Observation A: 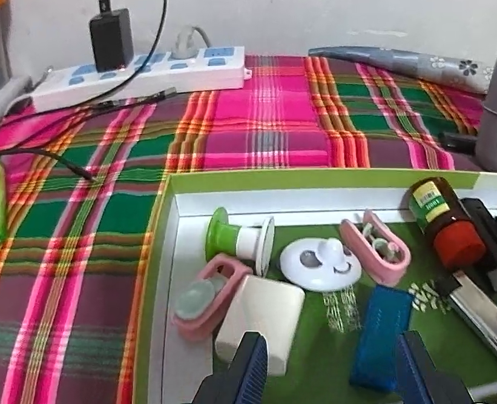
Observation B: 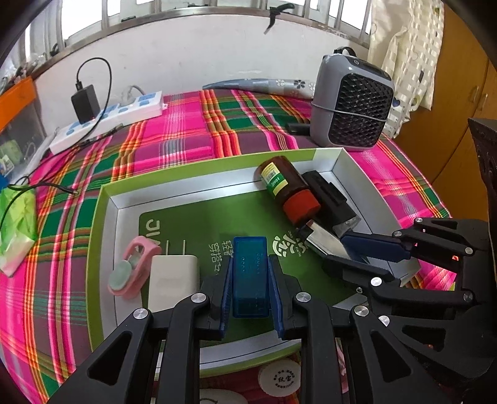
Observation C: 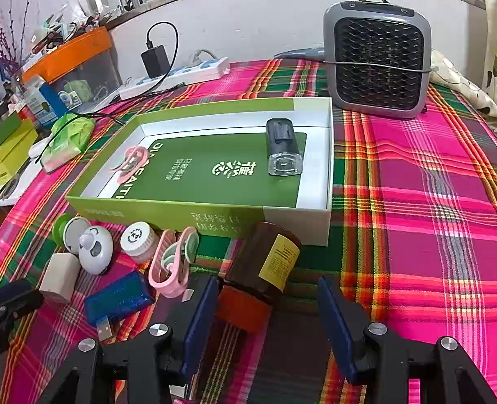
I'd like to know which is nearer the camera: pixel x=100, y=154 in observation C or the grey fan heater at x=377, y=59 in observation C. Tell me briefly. The grey fan heater at x=377, y=59 in observation C sits closer.
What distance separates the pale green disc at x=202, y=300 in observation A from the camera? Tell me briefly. Somewhere near 168 mm.
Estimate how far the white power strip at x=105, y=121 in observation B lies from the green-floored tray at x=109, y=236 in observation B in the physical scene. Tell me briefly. Estimated: 241 mm.
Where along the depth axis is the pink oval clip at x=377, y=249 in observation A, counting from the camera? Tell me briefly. Around 201 mm.
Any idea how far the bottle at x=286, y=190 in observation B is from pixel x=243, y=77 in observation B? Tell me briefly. About 478 mm.
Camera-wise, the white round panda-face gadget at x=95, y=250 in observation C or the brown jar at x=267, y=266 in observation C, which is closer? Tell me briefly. Looks like the brown jar.
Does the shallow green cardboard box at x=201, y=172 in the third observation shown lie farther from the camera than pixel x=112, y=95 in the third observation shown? no
